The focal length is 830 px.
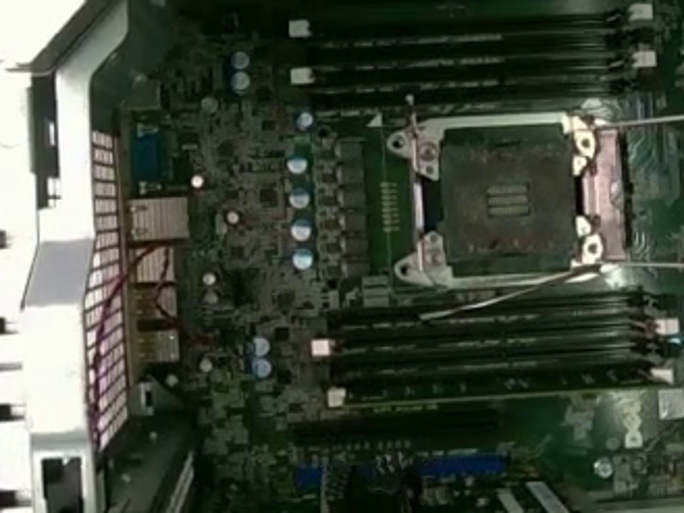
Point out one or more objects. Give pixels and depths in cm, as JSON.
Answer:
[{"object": "motherboard socket", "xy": [502, 187], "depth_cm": 36.4}]

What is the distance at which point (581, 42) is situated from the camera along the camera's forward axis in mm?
361

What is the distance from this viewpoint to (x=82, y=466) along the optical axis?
0.704 feet

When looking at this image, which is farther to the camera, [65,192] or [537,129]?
[537,129]

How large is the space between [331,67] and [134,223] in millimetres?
109

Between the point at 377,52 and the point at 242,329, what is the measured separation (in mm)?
135

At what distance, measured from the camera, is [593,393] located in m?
0.373

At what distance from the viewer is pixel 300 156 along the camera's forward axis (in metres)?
0.353

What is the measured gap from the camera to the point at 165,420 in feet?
1.144

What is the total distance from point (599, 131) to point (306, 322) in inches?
6.04

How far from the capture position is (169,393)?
360 millimetres

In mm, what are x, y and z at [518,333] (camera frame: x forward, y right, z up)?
(369, 77, -33)

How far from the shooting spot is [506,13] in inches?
14.18

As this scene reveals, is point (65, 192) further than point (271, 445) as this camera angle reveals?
No

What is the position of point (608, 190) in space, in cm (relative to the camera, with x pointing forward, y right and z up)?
(36.1, 11.6, 2.9)

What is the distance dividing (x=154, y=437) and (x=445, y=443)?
12.7 centimetres

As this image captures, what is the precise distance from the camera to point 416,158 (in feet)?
1.182
